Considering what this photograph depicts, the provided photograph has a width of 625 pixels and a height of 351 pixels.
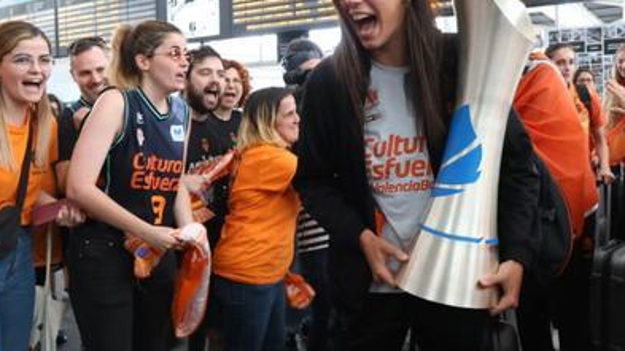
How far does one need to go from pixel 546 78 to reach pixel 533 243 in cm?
74

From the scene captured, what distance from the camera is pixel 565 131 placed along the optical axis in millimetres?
1933

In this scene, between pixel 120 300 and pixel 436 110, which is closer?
pixel 436 110

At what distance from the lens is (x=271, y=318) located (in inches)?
102

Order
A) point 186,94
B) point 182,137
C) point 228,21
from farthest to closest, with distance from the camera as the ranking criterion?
point 228,21, point 186,94, point 182,137

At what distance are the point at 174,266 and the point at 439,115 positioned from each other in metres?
1.19

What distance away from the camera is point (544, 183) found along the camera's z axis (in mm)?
1463

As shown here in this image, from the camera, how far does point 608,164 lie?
3476mm

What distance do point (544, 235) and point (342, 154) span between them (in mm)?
529

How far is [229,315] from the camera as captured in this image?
8.13 ft

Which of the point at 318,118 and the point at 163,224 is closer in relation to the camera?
the point at 318,118

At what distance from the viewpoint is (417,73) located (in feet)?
4.66

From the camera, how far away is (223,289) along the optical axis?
249cm

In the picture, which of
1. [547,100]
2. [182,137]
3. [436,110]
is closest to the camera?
[436,110]

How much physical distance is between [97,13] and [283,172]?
6.62m

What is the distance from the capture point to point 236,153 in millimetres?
2613

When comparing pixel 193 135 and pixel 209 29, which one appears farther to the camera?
pixel 209 29

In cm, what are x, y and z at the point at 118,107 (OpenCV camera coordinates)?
(-61, -23, 203)

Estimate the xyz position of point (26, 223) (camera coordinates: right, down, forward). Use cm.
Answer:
(-93, 15, 218)

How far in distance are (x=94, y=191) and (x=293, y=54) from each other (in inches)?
78.2

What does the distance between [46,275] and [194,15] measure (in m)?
5.23

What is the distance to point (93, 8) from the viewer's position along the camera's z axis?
8196 mm

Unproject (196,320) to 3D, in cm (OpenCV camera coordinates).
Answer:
(-40, 50, 230)
